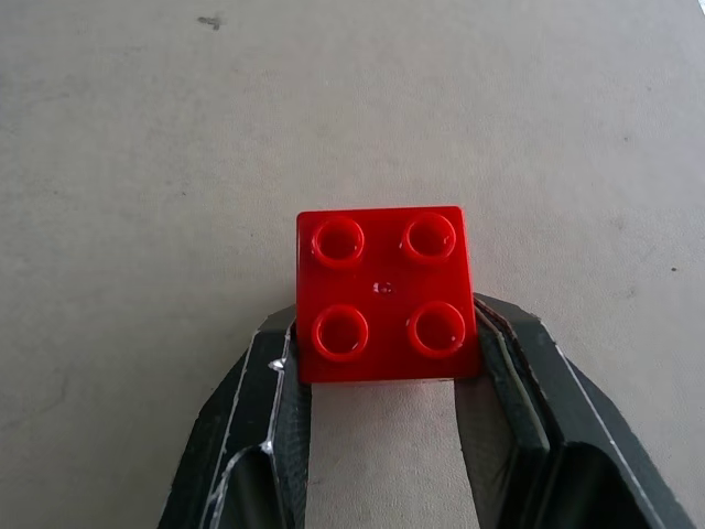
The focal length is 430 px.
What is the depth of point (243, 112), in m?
0.137
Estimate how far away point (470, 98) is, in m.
0.142
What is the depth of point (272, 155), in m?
0.132
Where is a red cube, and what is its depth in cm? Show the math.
Pixel: (386, 311)
Edges: (296, 298), (471, 291)
Size in the image = sqrt((471 - 296)^2 + (298 - 291)^2) = 175 px
True size: about 3.1 cm
Depth = focal length * true size / size in the image = 430 * 3.1 / 175 = 7.6 cm
